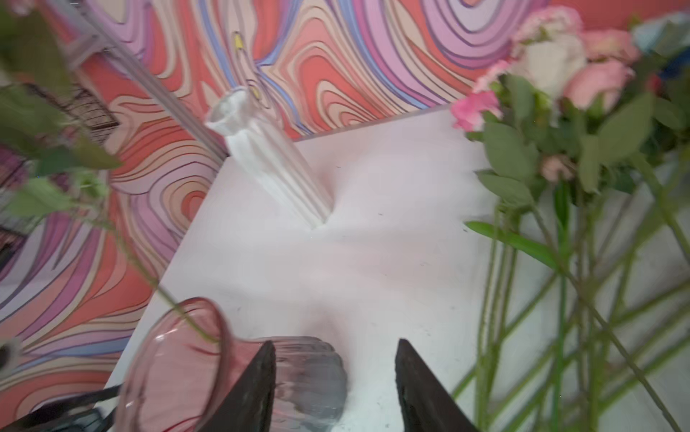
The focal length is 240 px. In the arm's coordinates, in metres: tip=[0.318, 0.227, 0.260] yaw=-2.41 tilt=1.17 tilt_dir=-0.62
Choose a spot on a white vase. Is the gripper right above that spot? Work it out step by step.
White vase: at (262, 149)
Where the gripper would land: (425, 390)
Gap right in the picture ~ -0.126 m
Gap up in the picture ~ 0.247 m
Picture right, in the arm's axes = (cos(yaw), sin(yaw)) = (cos(-2.41), sin(-2.41)) = (-0.744, -0.668)
Picture up, in the arm's axes = (-sin(yaw), cos(yaw)) = (0.668, -0.744)
Move = gap right * picture right + gap up * picture up = -0.126 * (-0.744, -0.668) + 0.247 * (0.668, -0.744) = (0.259, -0.100) m
New position = tip + move = (0.318, 0.227) + (0.259, -0.100) = (0.577, 0.127) m
Length of the move = sqrt(0.259**2 + (-0.100)**2) = 0.278 m
Lined up (within 0.02 m)? 0.278 >= 0.02, so no
